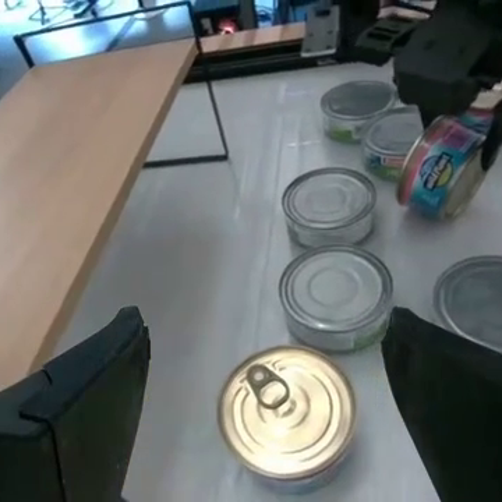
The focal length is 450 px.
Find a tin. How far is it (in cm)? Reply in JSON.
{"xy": [328, 200], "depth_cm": 41.4}
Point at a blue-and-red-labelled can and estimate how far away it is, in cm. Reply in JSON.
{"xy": [444, 175], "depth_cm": 35.1}
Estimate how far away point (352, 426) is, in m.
0.258
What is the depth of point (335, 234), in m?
0.393
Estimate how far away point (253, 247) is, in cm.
44.0
